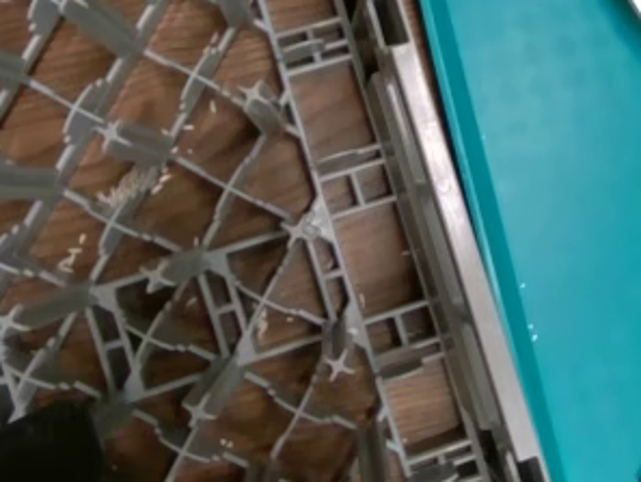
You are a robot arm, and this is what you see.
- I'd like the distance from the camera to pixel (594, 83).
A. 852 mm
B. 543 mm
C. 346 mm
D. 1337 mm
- C.
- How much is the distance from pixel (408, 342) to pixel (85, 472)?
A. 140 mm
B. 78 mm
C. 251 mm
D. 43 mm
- C.
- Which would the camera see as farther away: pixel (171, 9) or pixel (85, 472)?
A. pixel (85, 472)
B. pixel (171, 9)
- B.
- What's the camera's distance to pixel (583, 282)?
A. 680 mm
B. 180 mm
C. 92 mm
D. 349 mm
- D.
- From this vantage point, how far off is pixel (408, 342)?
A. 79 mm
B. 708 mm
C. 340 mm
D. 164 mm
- C.
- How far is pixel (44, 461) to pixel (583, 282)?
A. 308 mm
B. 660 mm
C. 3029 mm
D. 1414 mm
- A.
